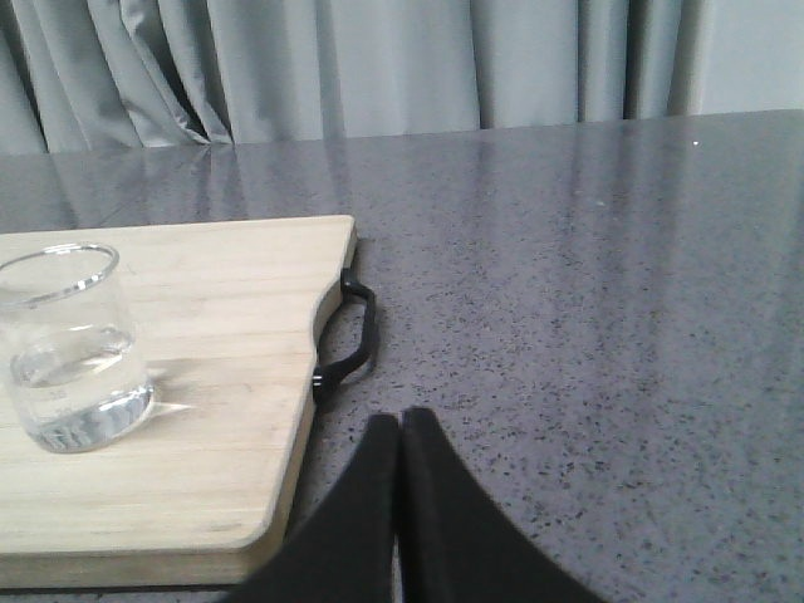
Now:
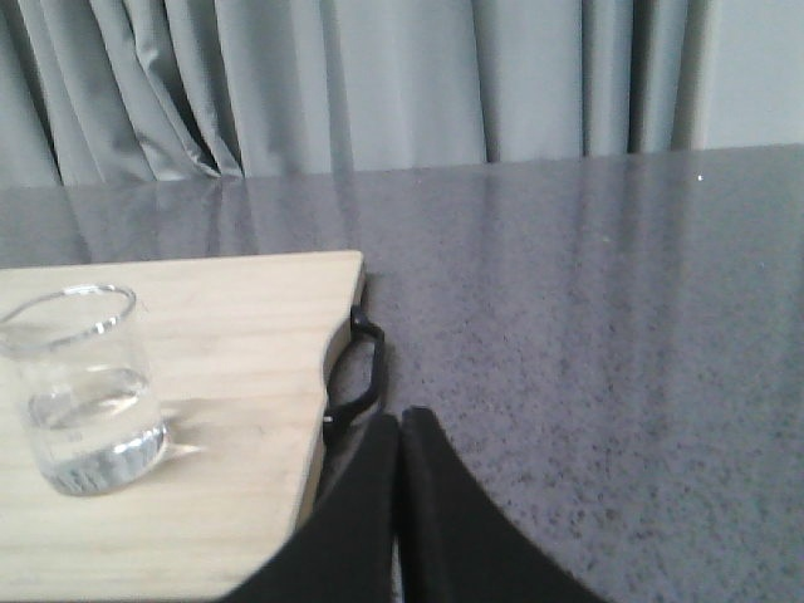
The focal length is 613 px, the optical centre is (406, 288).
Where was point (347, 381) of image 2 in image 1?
[337, 341]
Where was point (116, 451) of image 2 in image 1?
[101, 410]
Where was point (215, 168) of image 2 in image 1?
[203, 135]
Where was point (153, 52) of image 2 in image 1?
[139, 17]
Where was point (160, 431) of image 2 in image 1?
[146, 390]
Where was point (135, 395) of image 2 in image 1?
[119, 353]
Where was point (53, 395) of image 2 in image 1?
[35, 354]
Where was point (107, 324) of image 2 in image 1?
[89, 282]
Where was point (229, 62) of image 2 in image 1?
[216, 25]
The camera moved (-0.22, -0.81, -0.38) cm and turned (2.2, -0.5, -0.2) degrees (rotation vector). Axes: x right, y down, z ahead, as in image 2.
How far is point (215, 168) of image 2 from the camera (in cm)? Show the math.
In image 1: (203, 135)
Lens distortion: small
Without the rotation = (203, 135) rotated by (-2.2, 0.5, 0.2) degrees = (211, 159)
Parallax in y = 159 - 168 = -9 px, too small to triangulate
Depth by eye ~ 75.6 cm
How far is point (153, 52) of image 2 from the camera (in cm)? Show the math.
In image 1: (139, 17)
Lens distortion: small
Without the rotation = (139, 17) rotated by (-2.2, 0.5, 0.2) degrees = (150, 45)
Parallax in y = 45 - 52 = -7 px, too small to triangulate
Depth by eye ~ 67.6 cm
